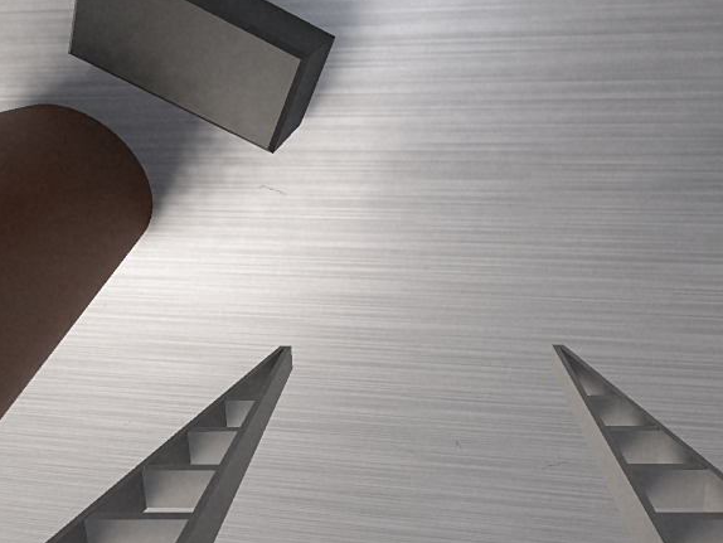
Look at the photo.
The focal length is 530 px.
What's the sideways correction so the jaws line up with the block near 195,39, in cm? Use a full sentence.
The lateral move that lines the hand up with the block near 195,39 is 5.1 centimetres left.
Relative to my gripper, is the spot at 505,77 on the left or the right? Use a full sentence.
Relative to the gripper, the spot at 505,77 is on the right.
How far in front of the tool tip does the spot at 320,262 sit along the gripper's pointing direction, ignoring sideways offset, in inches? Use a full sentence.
Measured along the approach axis, the fingertips are short of the spot at 320,262 by 1.7 inches.
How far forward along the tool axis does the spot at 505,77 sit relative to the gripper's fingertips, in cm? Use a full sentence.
The fingertips would come level with the spot at 505,77 after a forward move of 1.9 centimetres.
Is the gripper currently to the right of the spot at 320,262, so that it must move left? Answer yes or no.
yes
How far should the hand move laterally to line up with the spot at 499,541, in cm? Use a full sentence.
The sideways correction needed to align the end effector with the spot at 499,541 is 3.6 centimetres right.
